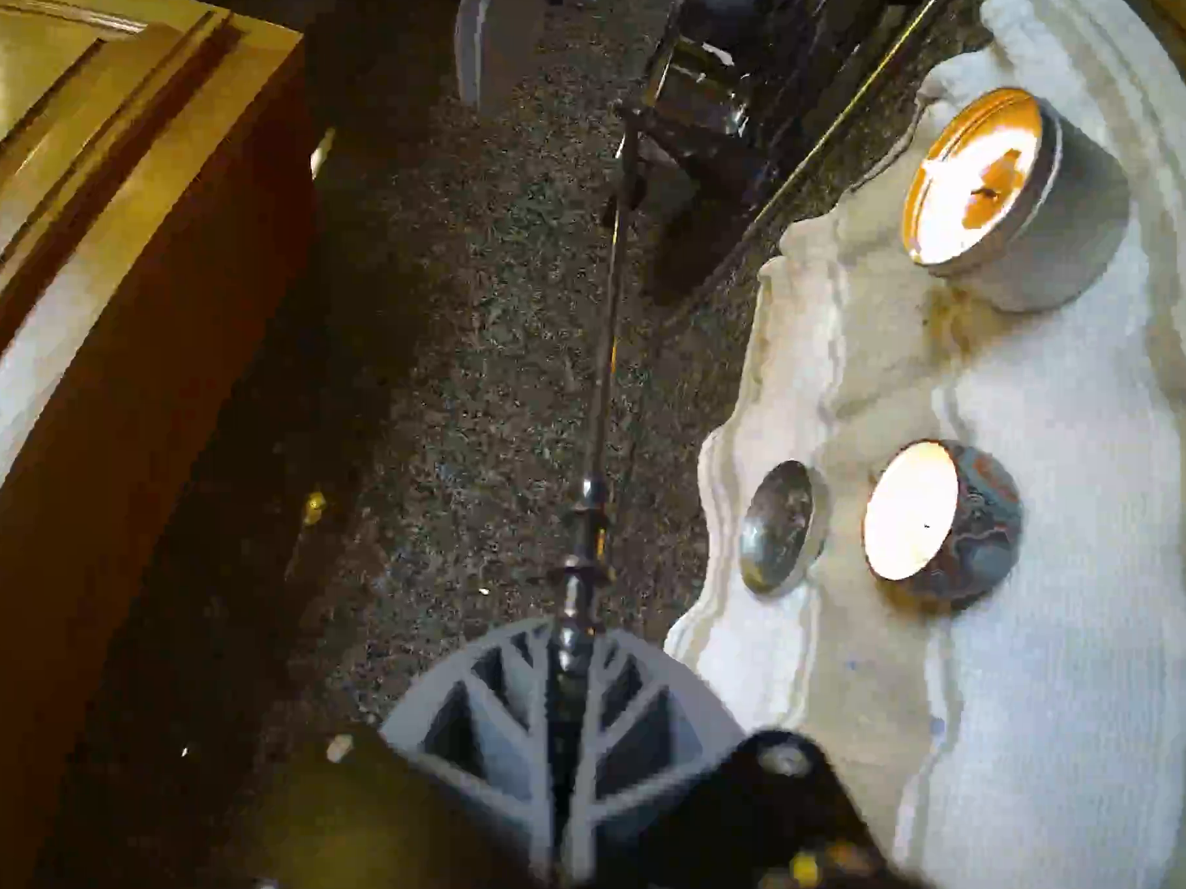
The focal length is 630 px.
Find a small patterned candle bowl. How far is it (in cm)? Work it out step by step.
Location: (944, 511)
Edge pixels: (926, 598), (960, 443)
Span in the image = sqrt((960 - 926)^2 + (598 - 443)^2) = 159 px
Physical span: about 5.8 cm
Distance = focal length * physical span / span in the image = 630 * 5.8 / 159 = 23.0 cm
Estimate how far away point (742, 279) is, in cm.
61.3
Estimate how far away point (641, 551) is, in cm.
62.5
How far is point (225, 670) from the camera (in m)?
0.575
